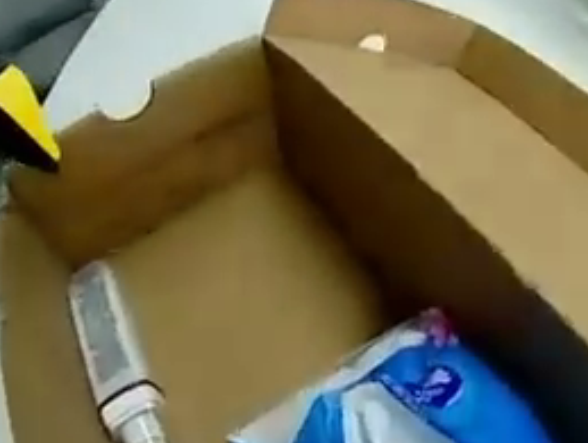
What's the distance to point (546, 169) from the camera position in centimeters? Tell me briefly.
Roughly 20.9 cm.

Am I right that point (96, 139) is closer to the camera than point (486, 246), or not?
no

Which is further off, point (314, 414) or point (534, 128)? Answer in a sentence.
Point (534, 128) is further away.

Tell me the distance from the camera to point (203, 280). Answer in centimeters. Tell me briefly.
Approximately 25.0 cm.

